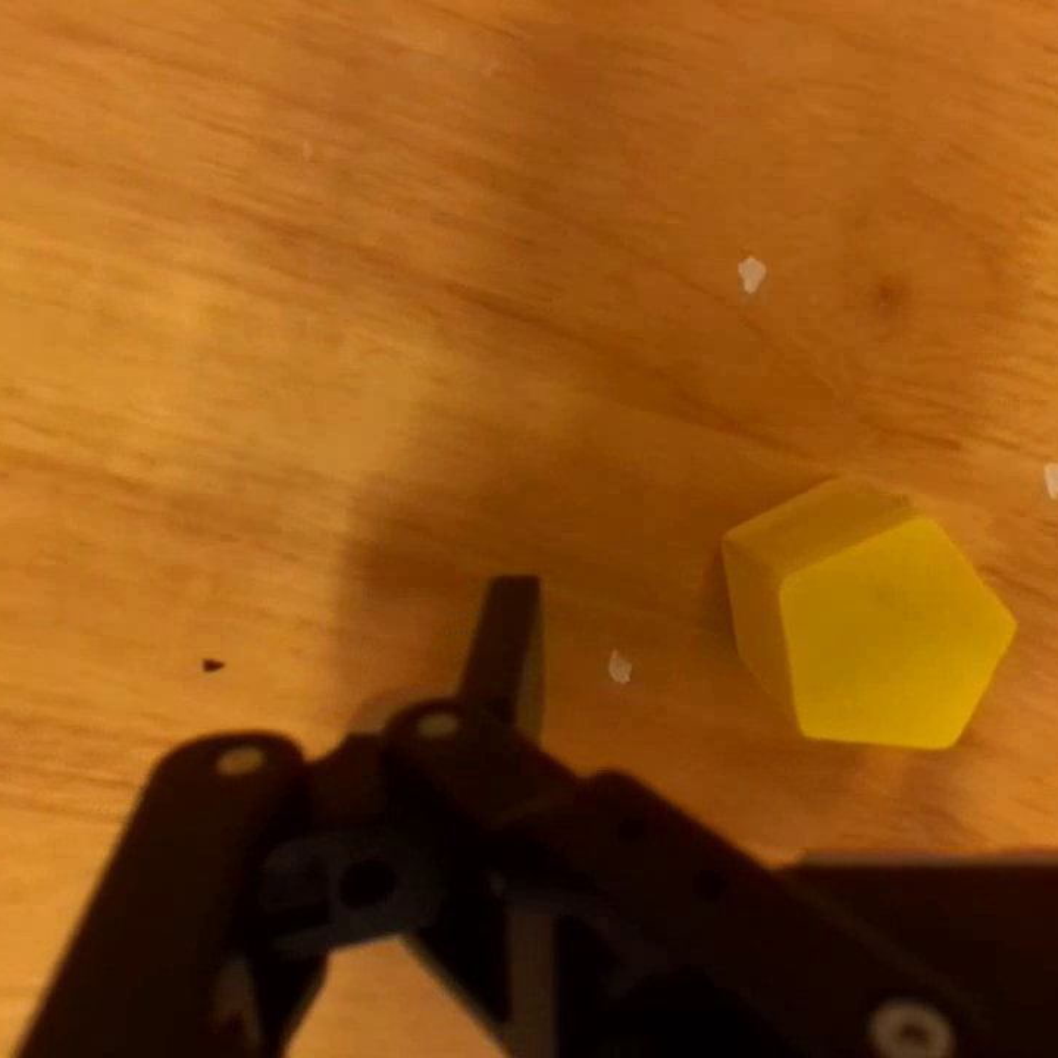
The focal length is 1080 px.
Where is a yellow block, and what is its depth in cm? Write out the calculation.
Position in the image: (875, 626)
Edge pixels: (772, 510), (957, 737)
Size in pixels = sqrt((957 - 772)^2 + (737 - 510)^2) = 293 px
Physical size: about 5.3 cm
Distance = focal length * physical size / size in pixels = 1080 * 5.3 / 293 = 19.5 cm
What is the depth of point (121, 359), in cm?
19.3
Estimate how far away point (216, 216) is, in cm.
19.1
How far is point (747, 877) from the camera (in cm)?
8.6
